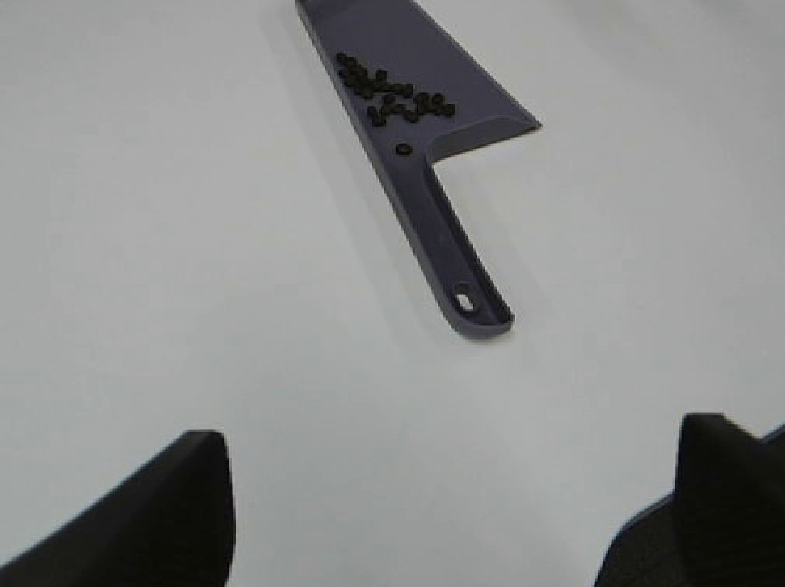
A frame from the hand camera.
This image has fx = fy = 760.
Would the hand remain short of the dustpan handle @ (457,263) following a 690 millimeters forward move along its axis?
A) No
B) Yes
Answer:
A
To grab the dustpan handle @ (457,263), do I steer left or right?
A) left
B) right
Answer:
B
